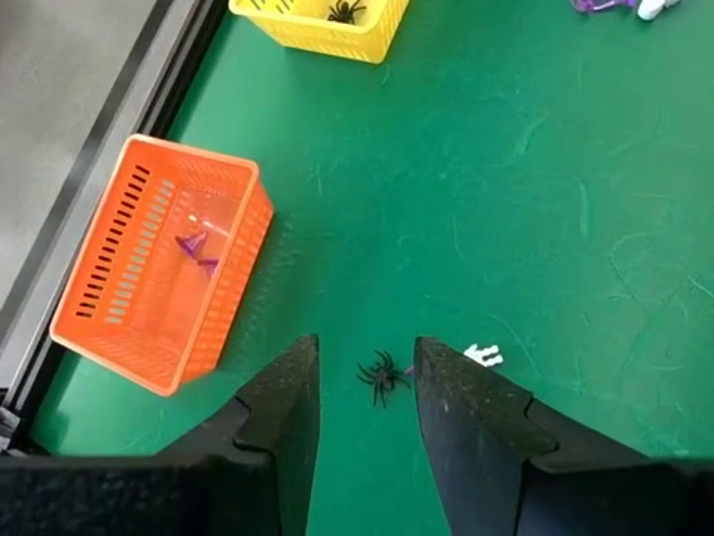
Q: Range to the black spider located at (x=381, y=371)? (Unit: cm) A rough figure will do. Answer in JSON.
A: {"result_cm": 30}
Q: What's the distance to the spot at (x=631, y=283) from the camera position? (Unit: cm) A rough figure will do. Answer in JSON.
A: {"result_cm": 28}
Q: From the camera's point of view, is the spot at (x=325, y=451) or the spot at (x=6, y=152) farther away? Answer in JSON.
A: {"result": "spot at (x=6, y=152)"}
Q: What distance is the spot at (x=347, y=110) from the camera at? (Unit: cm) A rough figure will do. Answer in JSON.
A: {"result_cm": 35}
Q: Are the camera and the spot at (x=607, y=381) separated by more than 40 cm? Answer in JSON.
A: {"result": false}
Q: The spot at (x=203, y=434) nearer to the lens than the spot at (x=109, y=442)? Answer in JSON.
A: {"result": true}
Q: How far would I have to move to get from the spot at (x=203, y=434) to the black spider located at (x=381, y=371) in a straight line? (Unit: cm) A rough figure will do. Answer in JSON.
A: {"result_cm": 25}
